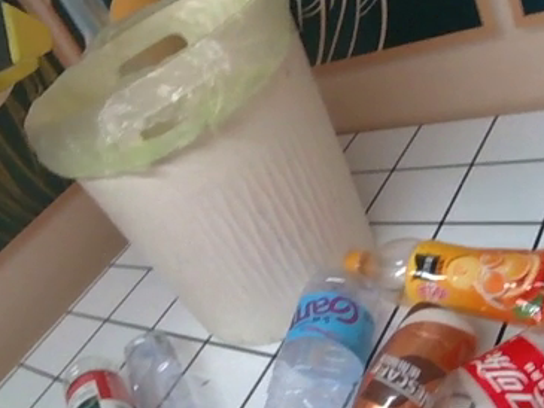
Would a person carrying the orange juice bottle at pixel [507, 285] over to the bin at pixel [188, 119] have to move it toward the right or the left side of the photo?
Left
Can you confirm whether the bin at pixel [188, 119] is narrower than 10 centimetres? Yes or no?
No
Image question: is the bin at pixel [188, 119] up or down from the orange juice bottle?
Up
